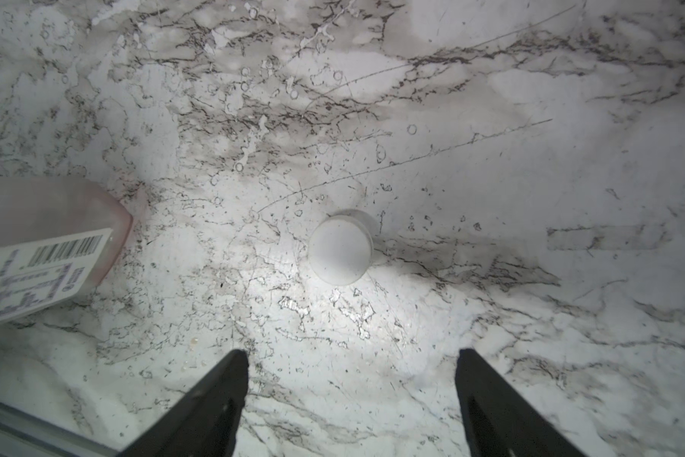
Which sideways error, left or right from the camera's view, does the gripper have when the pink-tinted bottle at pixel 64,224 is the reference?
right
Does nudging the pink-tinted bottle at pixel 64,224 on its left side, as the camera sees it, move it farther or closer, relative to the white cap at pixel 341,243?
closer
